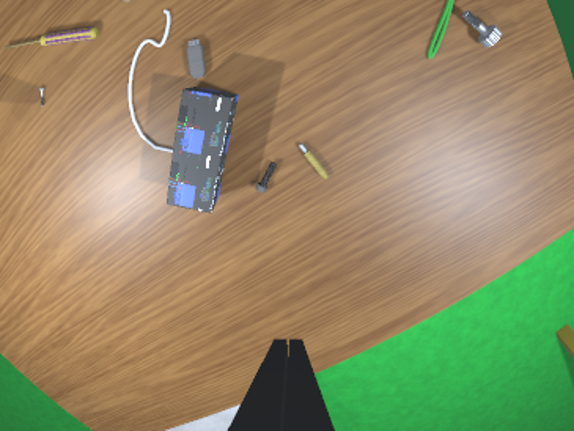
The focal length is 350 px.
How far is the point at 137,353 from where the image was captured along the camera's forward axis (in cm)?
50.8

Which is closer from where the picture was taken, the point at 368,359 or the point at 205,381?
the point at 205,381

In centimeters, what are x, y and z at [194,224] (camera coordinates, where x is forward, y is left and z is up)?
(42.4, 11.4, -1.0)

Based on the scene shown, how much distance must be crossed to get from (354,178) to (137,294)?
334mm

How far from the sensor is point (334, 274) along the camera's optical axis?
0.46m

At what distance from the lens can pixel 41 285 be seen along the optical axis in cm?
45.5

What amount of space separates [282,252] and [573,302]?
186.7 centimetres

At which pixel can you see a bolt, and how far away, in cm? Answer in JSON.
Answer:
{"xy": [266, 178], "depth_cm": 39.6}

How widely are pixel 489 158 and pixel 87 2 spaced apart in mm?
521

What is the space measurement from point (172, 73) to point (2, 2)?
0.903ft

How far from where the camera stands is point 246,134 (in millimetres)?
385

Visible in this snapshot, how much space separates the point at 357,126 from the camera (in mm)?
384

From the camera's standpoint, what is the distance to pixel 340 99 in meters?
0.37

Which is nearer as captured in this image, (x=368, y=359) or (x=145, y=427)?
(x=145, y=427)

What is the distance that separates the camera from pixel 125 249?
435mm

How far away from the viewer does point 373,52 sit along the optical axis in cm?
35.1

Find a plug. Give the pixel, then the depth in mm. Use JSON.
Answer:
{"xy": [313, 161], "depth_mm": 390}

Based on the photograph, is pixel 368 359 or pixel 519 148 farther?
pixel 368 359

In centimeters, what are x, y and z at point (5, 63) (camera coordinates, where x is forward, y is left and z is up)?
(32.7, 35.9, 20.4)

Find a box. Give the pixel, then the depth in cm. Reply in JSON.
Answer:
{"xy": [200, 148], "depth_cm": 33.5}
